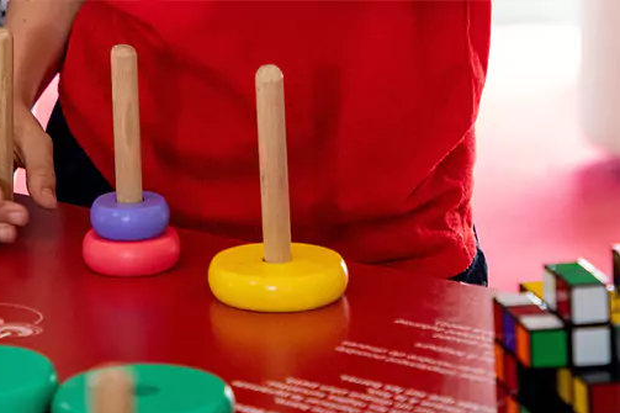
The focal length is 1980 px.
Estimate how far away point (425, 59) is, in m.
1.341
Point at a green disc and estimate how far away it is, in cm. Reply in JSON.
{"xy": [158, 409], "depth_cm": 100.2}
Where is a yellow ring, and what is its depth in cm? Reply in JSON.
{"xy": [277, 279], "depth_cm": 116.8}
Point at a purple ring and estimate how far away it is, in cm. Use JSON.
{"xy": [130, 217], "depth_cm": 124.3}
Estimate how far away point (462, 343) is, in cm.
112.1
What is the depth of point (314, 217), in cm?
139.6
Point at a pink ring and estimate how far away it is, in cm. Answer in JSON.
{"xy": [131, 254], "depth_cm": 122.7}
